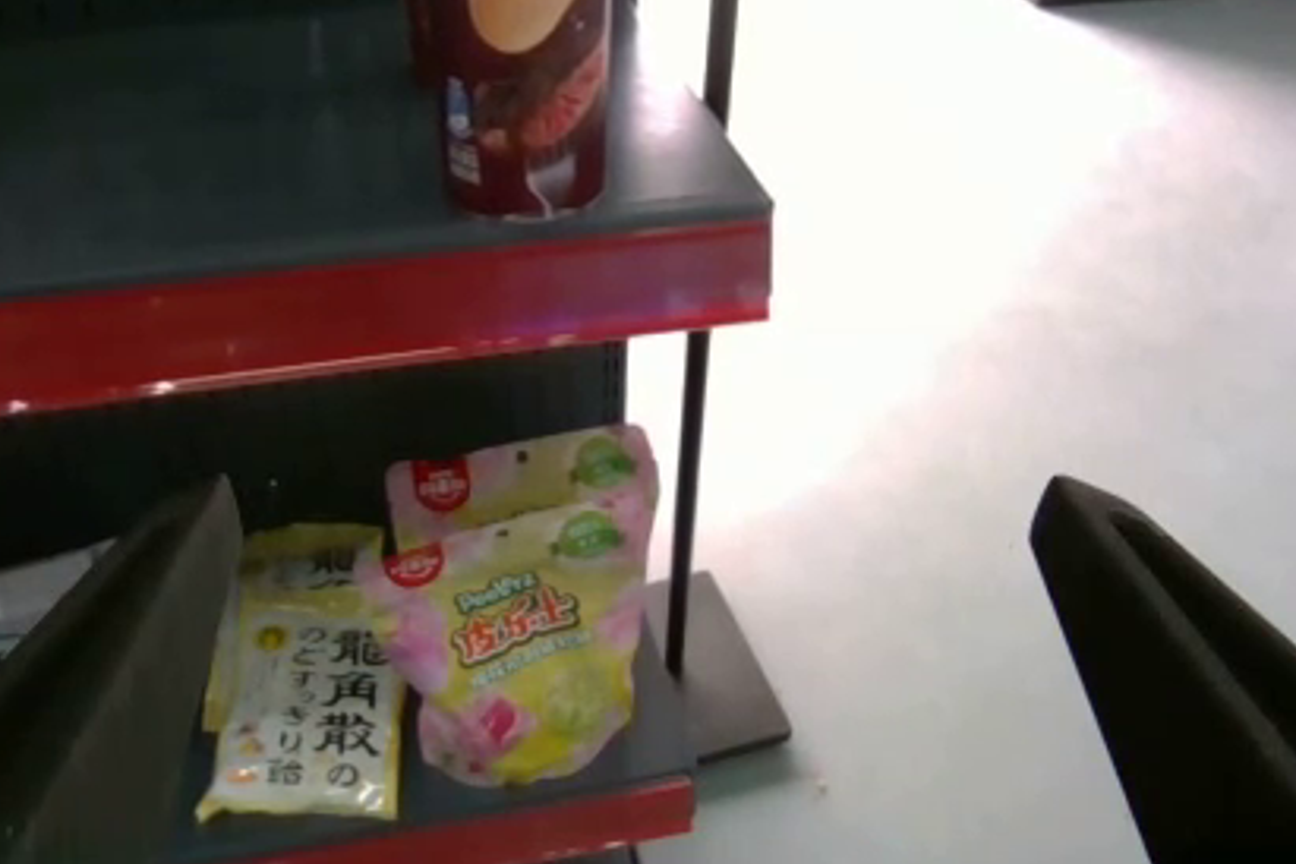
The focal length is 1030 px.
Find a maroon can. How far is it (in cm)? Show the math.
Position in the image: (525, 29)
Edges: (439, 99), (607, 99)
Size in the image = 607 - 439 = 168 px
Physical size ≈ 6.2 cm
Depth = focal length · physical size / size in the image = 1030 · 6.2 / 168 = 38.0 cm
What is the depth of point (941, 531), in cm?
178.2
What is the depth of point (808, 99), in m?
2.788
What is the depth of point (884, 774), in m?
1.474
